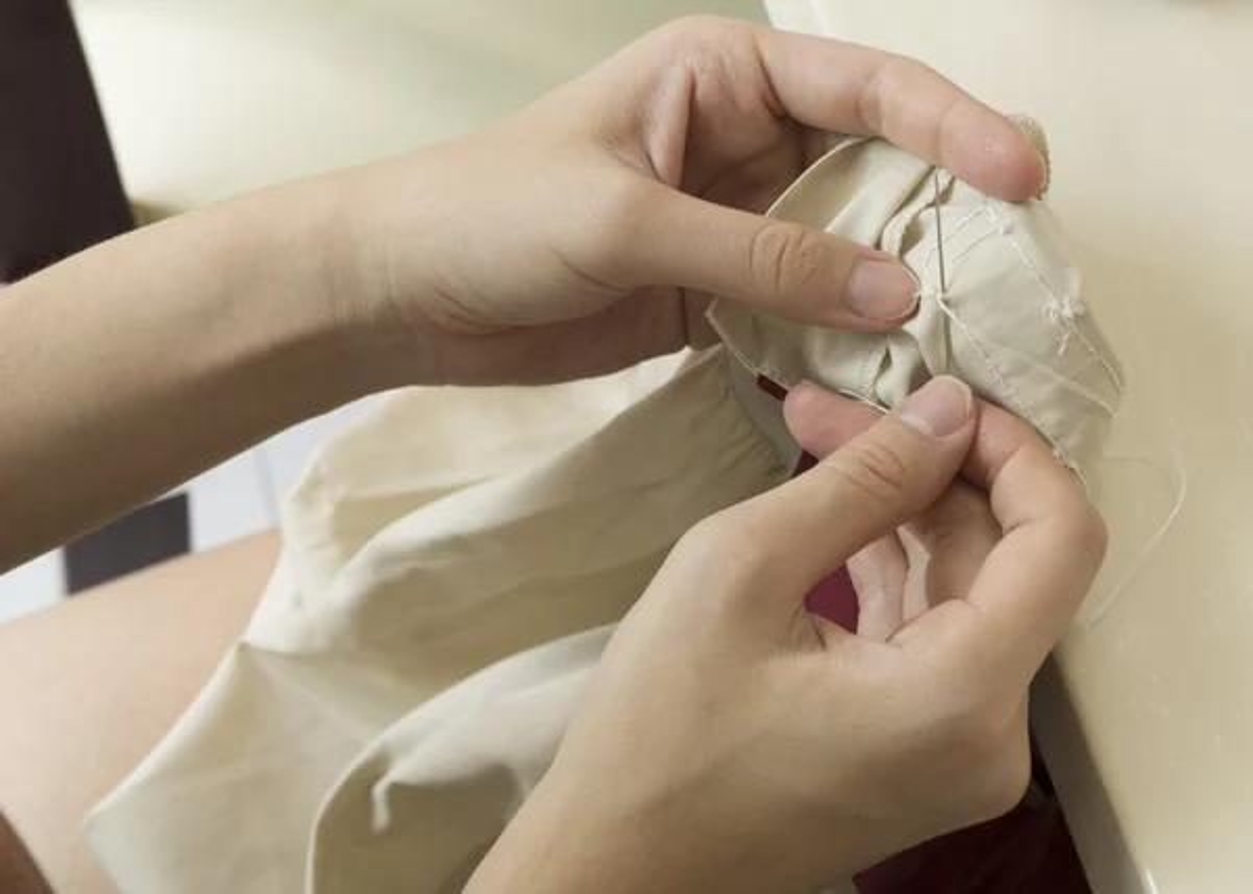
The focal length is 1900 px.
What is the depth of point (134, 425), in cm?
47.4
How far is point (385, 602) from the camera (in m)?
0.463
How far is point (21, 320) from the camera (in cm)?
47.1
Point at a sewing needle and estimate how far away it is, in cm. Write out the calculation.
Position in the image: (942, 274)
Edge pixels: (936, 168), (949, 370)
Size in pixels = √((949 − 936)² + (370 − 168)²) = 202 px
Real size ≈ 4.2 cm
Distance from the camera = focal length × real size ÷ size in pixels = 1900 × 4.2 ÷ 202 = 39.5 cm
